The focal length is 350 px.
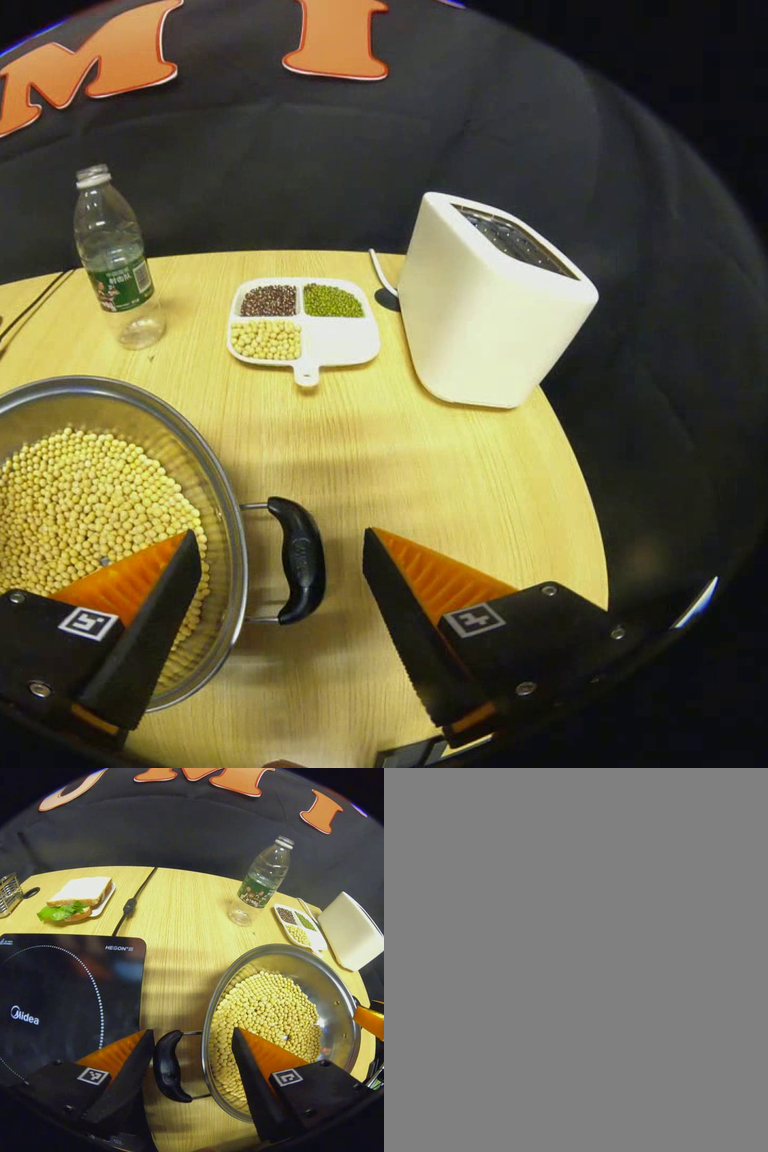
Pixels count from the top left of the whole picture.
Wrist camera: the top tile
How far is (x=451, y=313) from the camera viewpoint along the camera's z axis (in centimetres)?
26.0

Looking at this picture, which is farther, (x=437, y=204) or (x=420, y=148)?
(x=420, y=148)

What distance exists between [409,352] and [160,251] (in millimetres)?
484

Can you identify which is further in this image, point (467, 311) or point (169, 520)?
point (467, 311)

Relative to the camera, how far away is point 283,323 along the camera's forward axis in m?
0.330

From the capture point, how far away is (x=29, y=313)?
29.2cm

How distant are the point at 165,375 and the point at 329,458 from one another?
18.6cm

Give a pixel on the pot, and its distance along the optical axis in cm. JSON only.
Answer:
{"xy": [105, 411], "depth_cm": 17.9}

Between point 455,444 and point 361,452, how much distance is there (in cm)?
8.5

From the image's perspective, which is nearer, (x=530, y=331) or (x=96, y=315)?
(x=530, y=331)

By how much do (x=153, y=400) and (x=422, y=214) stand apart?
0.334 metres

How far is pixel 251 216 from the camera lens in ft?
1.592

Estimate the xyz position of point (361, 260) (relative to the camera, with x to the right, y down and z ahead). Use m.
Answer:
(-0.024, -0.216, 0.505)

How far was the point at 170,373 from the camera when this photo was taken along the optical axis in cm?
28.4

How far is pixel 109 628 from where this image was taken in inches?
1.71

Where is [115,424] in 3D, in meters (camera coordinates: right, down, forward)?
(-0.186, 0.033, 0.186)

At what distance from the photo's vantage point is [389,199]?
1.723 feet

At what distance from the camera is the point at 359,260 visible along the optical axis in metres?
0.504
